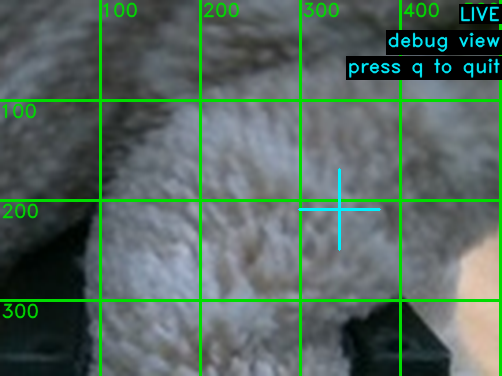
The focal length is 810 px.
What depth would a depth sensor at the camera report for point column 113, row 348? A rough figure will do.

Roughly 72 millimetres from the viewpoint.

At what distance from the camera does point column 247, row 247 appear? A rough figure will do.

Approximately 74 millimetres.

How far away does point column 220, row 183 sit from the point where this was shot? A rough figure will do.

It's roughly 74 millimetres from the lens.

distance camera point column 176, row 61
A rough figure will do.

Point column 176, row 61 sits about 76 millimetres away.

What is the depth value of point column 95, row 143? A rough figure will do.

Approximately 79 millimetres.

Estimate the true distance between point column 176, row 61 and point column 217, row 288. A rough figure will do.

I'd say 22 millimetres.

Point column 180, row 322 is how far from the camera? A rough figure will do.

Depth: 72 millimetres.

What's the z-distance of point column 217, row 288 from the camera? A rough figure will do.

Estimated at 73 millimetres.

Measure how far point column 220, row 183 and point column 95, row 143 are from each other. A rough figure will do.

Somewhere around 14 millimetres.

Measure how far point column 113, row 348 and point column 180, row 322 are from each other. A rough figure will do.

roughly 7 millimetres

